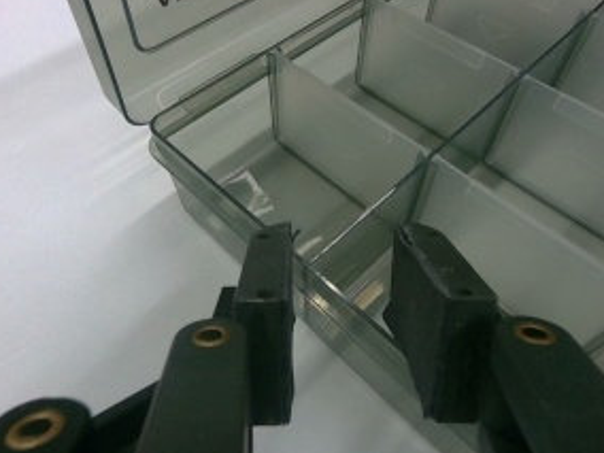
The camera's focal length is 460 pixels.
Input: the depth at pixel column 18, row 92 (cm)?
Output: 19.9 centimetres
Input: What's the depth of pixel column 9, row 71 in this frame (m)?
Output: 0.206 metres
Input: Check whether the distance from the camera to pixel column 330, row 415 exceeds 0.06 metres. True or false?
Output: True
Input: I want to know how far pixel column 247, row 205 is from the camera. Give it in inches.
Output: 6.5 inches
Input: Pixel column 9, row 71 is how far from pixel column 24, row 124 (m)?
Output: 0.038 metres
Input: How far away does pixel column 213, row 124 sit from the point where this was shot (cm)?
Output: 15.0 centimetres
